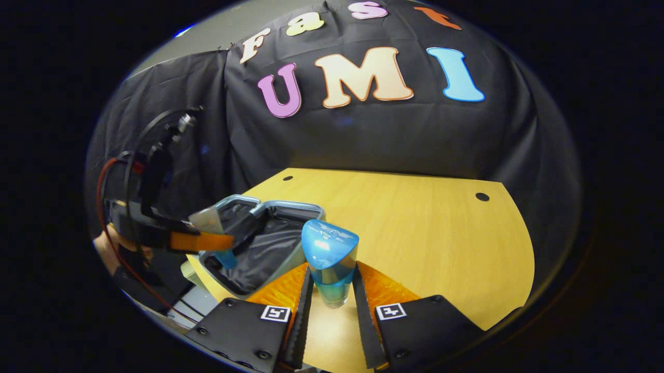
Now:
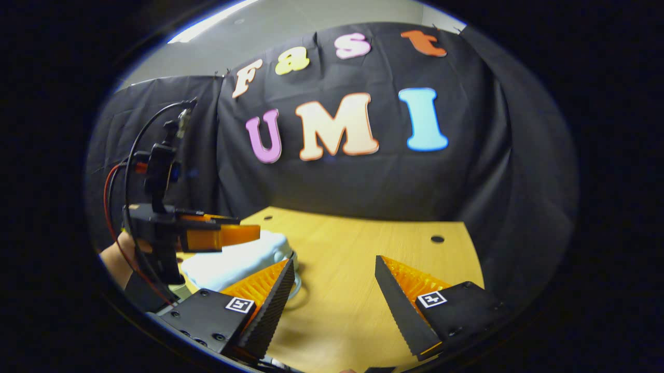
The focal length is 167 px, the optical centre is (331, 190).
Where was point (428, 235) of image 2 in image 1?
[472, 191]
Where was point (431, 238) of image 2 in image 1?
[476, 195]
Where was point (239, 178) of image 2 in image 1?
[254, 140]
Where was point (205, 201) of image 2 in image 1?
[217, 169]
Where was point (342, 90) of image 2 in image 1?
[365, 43]
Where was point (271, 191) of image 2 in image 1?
[289, 149]
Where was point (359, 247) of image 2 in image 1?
[398, 207]
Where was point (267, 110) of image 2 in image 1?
[282, 65]
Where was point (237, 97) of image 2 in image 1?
[245, 62]
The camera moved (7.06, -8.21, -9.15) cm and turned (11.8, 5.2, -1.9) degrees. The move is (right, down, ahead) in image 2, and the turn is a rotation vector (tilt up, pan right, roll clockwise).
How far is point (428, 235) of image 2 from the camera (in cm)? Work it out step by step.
In image 1: (472, 191)
Lens distortion: too large to triangulate
Estimated depth ≈ 58.2 cm
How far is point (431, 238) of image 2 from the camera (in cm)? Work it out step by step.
In image 1: (476, 195)
Lens distortion: too large to triangulate
Estimated depth ≈ 55.6 cm
